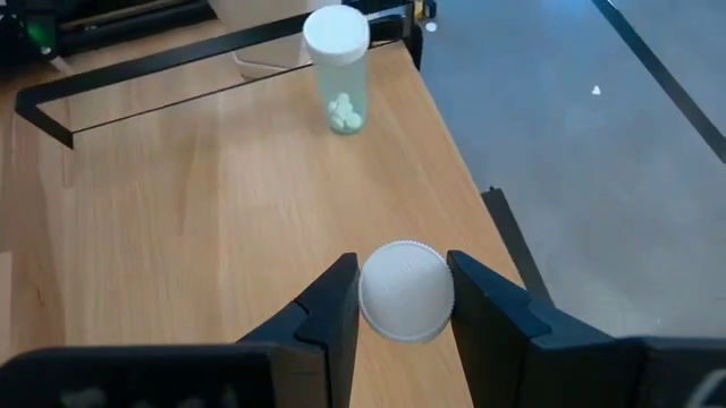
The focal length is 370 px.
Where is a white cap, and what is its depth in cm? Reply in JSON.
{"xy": [336, 32], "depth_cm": 14.2}
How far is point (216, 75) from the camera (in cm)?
21.1
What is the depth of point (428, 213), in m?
0.18
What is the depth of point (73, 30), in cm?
40.2
